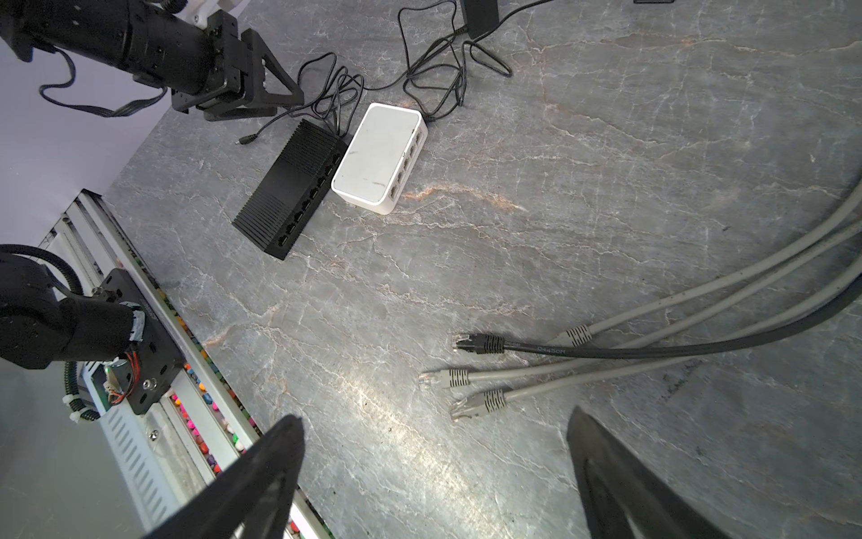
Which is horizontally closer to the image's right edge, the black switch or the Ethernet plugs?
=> the Ethernet plugs
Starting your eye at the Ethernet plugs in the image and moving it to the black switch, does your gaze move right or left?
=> left
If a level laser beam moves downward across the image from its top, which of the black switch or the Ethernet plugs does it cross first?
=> the black switch
